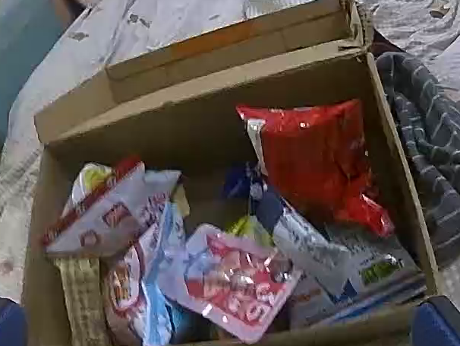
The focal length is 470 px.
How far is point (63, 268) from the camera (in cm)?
33.5
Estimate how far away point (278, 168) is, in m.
0.296
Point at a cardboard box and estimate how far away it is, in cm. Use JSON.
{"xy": [163, 106], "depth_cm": 35.8}
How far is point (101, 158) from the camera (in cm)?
40.6
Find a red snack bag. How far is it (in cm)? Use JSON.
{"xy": [311, 151], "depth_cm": 27.6}
